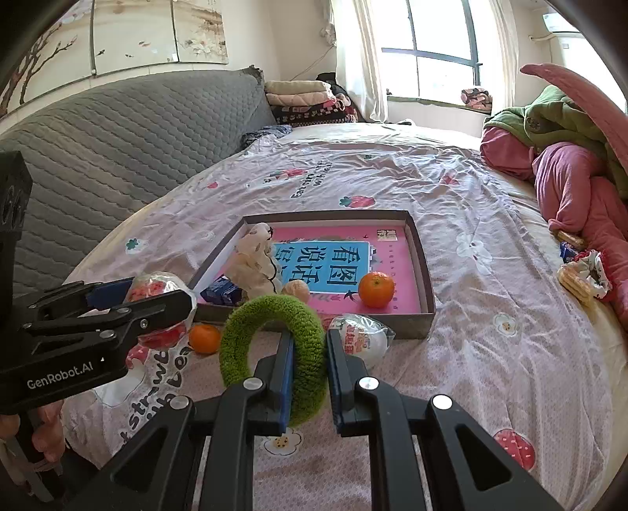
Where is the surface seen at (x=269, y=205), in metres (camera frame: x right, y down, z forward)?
(-0.094, -0.156, 0.521)

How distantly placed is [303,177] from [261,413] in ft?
2.03

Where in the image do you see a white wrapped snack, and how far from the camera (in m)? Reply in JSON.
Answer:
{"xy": [359, 337], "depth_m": 0.181}

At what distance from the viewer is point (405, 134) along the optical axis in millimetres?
1076

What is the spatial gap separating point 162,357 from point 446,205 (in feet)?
1.84

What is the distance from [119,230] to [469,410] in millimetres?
873

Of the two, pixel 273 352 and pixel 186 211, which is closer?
pixel 273 352

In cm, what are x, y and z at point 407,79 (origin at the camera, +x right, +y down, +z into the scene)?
(125.7, -257.9, 219.9)

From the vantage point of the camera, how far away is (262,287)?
0.800 ft

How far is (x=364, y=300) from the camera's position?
10.10 inches

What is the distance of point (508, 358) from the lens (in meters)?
0.18

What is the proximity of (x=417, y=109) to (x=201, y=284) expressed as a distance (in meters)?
2.89

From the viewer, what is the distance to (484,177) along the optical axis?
0.51m

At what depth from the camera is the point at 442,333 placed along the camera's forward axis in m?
0.23

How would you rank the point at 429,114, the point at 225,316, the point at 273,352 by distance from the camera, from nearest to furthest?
the point at 273,352, the point at 225,316, the point at 429,114

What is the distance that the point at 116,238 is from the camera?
52.4 centimetres

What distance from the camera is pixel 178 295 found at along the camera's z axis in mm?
130

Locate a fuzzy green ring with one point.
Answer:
(235,346)

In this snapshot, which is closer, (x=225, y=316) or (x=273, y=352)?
(x=273, y=352)
